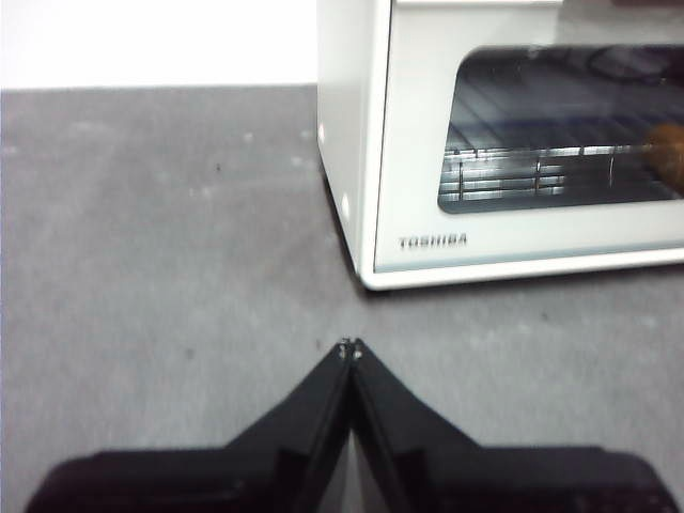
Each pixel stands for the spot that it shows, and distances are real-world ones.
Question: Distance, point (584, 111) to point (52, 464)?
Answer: approx. 302 mm

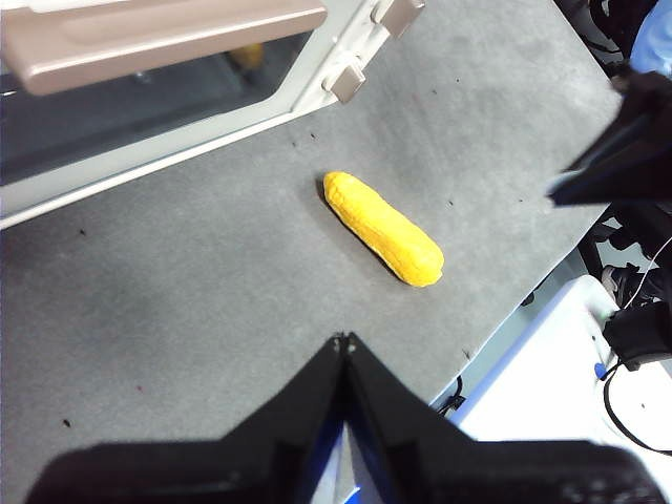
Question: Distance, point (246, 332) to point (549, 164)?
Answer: approx. 466 mm

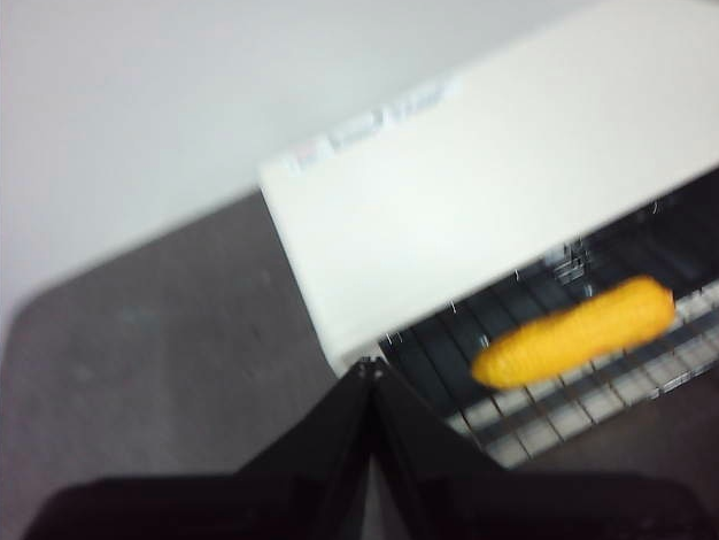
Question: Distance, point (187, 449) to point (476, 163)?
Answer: approx. 380 mm

